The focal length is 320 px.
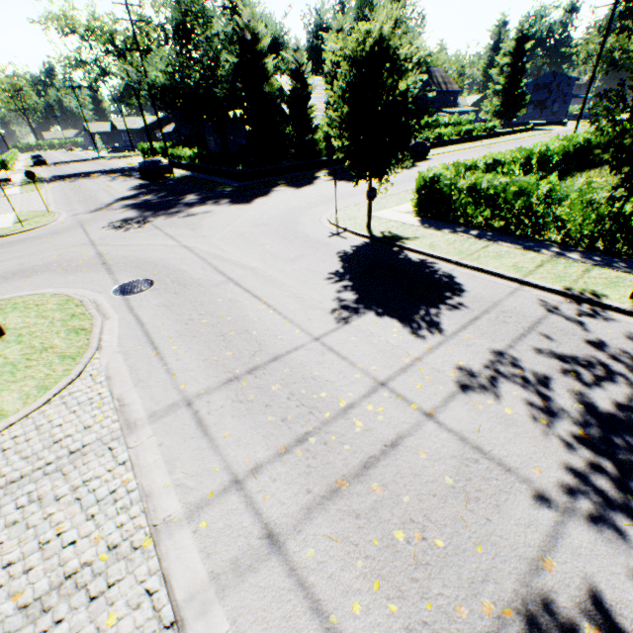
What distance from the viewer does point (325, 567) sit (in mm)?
3236

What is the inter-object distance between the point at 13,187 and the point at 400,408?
137 ft

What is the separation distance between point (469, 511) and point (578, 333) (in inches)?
186

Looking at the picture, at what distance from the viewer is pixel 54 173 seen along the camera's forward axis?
40.5 metres

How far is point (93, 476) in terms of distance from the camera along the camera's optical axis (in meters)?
4.23

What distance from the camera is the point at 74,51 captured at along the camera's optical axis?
61625 millimetres

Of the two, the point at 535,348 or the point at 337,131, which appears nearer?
the point at 535,348

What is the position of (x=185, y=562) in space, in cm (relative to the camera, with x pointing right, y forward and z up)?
(-138, 334, -259)

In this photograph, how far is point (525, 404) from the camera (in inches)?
191

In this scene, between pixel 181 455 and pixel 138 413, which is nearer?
pixel 181 455

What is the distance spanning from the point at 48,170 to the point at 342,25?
4383 centimetres

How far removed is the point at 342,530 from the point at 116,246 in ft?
44.4

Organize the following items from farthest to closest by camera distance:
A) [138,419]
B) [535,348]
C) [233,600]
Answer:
[535,348] > [138,419] > [233,600]

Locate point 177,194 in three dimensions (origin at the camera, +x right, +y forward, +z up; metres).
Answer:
(-9.78, 22.28, 8.60)

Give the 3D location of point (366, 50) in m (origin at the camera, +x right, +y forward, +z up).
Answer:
(1.55, 9.82, 8.24)

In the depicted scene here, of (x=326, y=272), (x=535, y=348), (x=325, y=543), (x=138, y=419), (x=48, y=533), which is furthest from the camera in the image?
(x=326, y=272)

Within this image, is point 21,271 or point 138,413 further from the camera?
point 21,271

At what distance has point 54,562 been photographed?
3.39 metres

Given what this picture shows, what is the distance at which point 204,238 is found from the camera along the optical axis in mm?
12969

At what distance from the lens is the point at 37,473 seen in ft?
14.1

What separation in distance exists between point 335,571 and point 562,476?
9.74ft

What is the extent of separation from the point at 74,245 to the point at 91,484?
12.7m

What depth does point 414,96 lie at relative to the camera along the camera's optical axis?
946 centimetres
